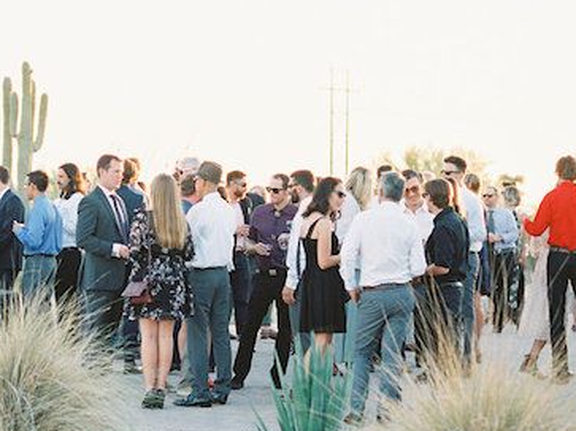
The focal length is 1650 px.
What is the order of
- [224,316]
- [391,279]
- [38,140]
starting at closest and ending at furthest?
[391,279] < [224,316] < [38,140]

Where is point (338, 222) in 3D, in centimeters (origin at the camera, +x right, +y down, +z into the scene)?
(46, 6, 1485)

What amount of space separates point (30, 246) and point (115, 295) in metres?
1.70

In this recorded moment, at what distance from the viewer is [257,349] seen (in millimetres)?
19407

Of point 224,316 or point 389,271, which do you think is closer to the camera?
point 389,271

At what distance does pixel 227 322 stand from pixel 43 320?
4.23 metres

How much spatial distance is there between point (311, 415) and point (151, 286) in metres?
4.41

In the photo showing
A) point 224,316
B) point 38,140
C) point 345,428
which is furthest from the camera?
point 38,140

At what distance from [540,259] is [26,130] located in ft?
52.8

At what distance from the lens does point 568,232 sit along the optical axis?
15050mm

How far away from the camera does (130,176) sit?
641 inches

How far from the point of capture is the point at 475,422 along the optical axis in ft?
24.5

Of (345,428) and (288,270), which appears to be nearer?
(345,428)

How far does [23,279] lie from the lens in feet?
55.0

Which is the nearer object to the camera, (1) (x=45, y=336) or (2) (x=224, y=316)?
(1) (x=45, y=336)

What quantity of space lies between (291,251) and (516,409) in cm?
630

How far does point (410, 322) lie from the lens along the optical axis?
39.1 feet

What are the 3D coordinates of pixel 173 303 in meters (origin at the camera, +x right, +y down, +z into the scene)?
(-0.91, 0.70, 13.19)

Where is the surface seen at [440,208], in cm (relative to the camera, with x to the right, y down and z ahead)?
(127, -6, 1377)

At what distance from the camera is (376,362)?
11.9 metres

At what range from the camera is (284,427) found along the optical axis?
9107mm

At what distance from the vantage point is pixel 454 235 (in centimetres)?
1367

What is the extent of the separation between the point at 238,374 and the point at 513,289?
6907 mm
